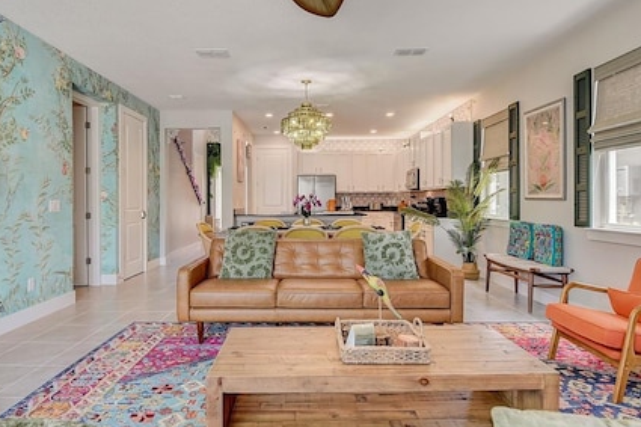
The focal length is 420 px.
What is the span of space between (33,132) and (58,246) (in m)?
1.22

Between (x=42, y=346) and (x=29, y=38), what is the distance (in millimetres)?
2862

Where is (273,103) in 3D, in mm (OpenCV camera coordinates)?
(-779, -1820, 6745)

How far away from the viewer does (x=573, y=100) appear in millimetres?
4151

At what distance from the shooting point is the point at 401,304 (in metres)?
3.32

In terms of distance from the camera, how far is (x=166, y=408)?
2.32 metres

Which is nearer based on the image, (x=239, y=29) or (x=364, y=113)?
(x=239, y=29)

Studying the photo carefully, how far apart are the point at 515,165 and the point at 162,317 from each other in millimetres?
4446

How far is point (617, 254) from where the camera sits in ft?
12.0

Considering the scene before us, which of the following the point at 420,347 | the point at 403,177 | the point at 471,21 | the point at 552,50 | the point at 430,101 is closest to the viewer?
the point at 420,347

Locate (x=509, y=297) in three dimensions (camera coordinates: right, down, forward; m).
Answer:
(2.15, 0.96, 4.89)

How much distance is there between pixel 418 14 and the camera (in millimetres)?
3522

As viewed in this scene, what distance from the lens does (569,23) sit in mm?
3822

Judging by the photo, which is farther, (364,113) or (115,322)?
(364,113)

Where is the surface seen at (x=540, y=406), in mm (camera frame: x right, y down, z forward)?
(1002, 879, 1973)

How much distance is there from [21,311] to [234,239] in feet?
6.78

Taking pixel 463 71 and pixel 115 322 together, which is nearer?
pixel 115 322

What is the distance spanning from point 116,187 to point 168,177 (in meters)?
1.93

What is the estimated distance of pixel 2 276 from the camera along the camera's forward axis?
353cm

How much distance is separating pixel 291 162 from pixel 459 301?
7.37 m

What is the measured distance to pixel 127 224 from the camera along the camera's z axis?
19.6 ft

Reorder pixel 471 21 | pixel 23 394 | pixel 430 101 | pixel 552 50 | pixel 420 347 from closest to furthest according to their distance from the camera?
pixel 420 347, pixel 23 394, pixel 471 21, pixel 552 50, pixel 430 101

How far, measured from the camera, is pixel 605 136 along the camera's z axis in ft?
12.4
